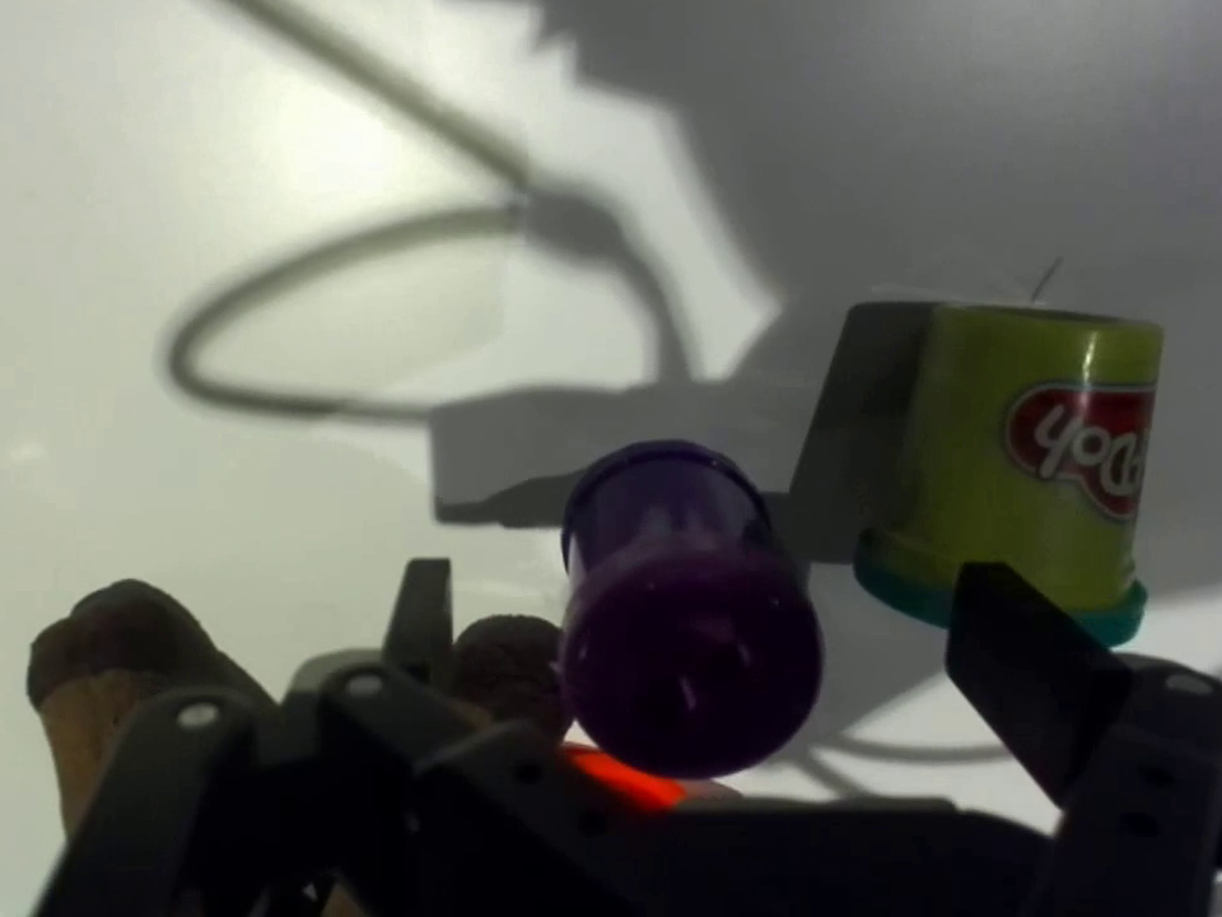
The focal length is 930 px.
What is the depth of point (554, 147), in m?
0.18
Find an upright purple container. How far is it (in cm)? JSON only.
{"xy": [690, 675], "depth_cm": 16.4}
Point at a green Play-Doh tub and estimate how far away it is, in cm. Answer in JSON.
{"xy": [1027, 446], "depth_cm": 16.2}
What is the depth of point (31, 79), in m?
0.18
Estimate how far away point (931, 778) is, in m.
0.24
